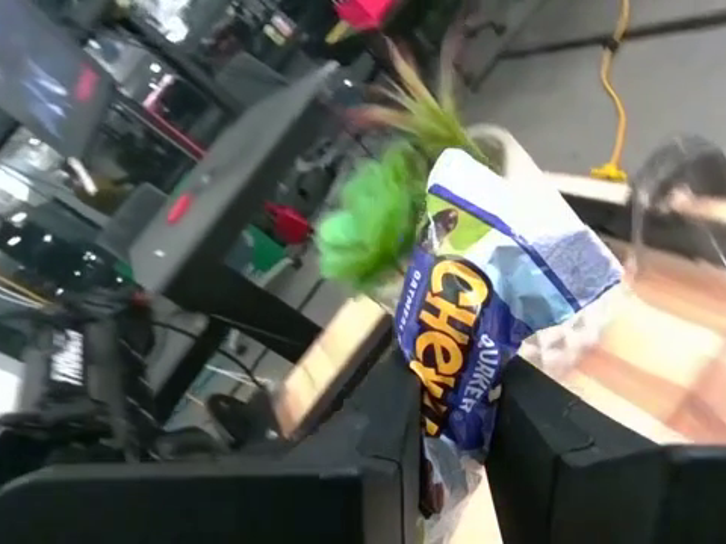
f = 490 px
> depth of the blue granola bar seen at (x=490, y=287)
Somewhere near 85 millimetres.
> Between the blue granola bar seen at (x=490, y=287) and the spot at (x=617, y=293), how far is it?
Just about 274 millimetres.
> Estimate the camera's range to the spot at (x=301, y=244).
Close to 2919 millimetres.
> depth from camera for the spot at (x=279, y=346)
848 millimetres from the camera.
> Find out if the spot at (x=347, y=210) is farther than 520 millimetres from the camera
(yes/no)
no
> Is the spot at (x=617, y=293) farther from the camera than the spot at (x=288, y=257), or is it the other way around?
Looks like the spot at (x=288, y=257).
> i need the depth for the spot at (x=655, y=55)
Roughly 1830 millimetres from the viewpoint.
